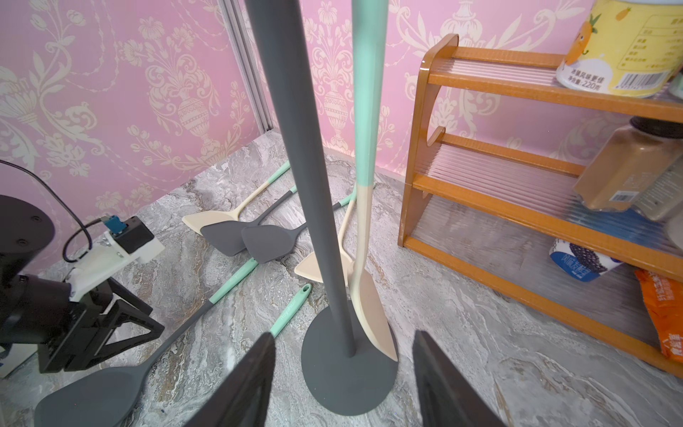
Looking at point (x=582, y=407) and point (x=171, y=236), the one further back is point (x=171, y=236).
Between point (x=589, y=378) and point (x=223, y=397), the lens is nearest to point (x=223, y=397).
Point (x=297, y=358) lies at a distance from point (x=582, y=407) of about 363 millimeters.
